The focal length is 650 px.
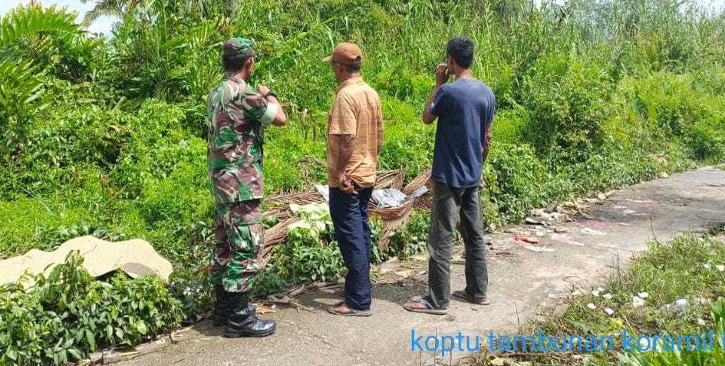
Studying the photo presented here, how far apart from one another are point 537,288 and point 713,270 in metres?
1.26

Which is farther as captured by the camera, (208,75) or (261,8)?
(261,8)

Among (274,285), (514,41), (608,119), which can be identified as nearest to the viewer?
(274,285)

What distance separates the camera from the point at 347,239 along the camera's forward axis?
4486 millimetres

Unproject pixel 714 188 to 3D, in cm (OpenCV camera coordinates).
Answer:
(501, 8, 948)

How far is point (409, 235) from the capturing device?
241 inches

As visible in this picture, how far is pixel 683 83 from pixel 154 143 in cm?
1163

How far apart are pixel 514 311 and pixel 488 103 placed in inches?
59.5

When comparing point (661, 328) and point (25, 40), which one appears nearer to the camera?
point (661, 328)

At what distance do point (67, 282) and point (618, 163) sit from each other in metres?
7.98

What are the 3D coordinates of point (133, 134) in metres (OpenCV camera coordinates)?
(-2.56, -0.54, 7.17)

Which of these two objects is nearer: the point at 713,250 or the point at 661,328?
the point at 661,328

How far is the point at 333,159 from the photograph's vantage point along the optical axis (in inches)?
172

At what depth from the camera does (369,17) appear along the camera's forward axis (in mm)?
18562

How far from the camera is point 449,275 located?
15.6 feet

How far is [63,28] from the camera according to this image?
827 cm

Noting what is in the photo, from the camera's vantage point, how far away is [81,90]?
833 cm

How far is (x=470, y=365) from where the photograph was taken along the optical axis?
12.5ft

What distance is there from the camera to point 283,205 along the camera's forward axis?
5.94 m

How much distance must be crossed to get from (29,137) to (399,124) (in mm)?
4500

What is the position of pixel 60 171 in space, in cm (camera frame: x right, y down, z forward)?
(-317, -12, 668)

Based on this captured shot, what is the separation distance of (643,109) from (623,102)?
109cm

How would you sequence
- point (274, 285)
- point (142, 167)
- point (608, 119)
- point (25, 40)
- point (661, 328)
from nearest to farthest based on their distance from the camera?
point (661, 328) < point (274, 285) < point (142, 167) < point (25, 40) < point (608, 119)
